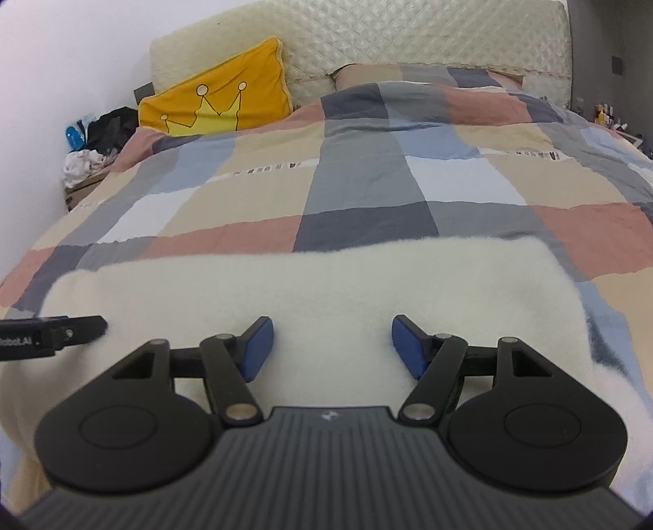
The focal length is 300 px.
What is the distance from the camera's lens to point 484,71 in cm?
87.6

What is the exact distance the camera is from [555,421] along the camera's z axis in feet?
0.14

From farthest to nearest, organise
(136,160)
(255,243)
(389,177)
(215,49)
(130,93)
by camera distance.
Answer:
(130,93) > (215,49) > (136,160) > (389,177) > (255,243)

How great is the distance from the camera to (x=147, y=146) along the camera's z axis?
2.726 ft

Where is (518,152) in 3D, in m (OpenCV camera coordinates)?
(0.407, -0.220, 0.545)

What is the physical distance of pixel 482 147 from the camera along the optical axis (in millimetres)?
571

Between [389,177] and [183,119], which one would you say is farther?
[183,119]

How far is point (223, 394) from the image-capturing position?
6.3cm

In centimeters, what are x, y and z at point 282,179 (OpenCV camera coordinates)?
(-8.9, -12.9, 52.2)

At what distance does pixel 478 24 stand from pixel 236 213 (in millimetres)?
1120

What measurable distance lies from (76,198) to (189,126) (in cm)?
69.5

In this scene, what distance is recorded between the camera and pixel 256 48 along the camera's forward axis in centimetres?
88.3

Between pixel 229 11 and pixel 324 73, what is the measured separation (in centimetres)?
49.4

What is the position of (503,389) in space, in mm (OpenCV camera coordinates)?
(41, 33, 59)

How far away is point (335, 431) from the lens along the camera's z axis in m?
0.05

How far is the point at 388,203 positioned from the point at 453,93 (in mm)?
534

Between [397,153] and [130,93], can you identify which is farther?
[130,93]

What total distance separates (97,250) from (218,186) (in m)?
0.27

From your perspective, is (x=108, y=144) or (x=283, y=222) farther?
(x=108, y=144)

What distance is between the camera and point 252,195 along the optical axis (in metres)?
0.48

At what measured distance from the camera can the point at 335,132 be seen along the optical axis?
0.70 m

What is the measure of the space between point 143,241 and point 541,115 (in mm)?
1008

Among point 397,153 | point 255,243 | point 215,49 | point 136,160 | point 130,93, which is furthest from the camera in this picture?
point 130,93
